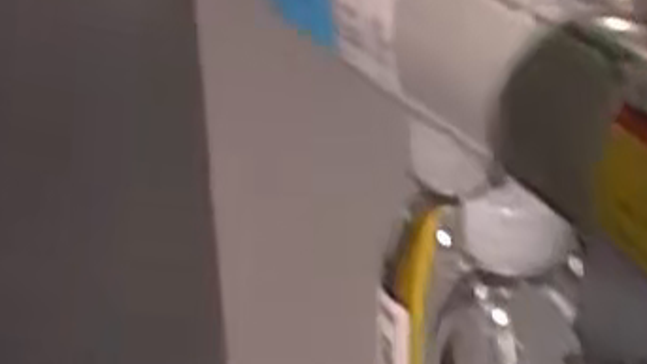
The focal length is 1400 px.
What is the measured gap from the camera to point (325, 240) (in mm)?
516

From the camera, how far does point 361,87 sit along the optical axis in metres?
0.378

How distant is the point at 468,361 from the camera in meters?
0.422

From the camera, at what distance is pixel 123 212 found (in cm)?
49.9

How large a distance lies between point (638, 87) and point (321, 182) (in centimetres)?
22.9

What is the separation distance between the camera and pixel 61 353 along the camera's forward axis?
1.948ft

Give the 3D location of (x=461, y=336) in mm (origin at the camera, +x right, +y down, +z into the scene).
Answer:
(41, 46, 413)

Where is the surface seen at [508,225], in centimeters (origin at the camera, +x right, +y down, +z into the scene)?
(4.9, 1.2, 36.7)

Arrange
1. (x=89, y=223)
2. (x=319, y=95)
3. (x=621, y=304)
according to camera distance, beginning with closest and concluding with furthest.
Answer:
(x=621, y=304)
(x=319, y=95)
(x=89, y=223)

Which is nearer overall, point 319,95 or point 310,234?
point 319,95

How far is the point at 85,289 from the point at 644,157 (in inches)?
13.25

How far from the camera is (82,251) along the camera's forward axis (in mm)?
546

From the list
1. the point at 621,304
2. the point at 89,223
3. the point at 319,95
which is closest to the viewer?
the point at 621,304

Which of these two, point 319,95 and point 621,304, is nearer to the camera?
point 621,304

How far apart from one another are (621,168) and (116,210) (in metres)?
0.270

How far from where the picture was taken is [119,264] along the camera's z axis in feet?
1.727

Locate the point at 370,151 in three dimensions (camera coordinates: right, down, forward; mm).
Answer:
(14, -9, 421)

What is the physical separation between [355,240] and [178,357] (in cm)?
8.2

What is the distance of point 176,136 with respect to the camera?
43.2 cm

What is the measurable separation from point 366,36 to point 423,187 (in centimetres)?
8.6

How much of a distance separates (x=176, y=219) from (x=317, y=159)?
0.169 feet

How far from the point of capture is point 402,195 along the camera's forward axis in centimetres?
44.1

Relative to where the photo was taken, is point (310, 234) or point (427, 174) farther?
point (310, 234)
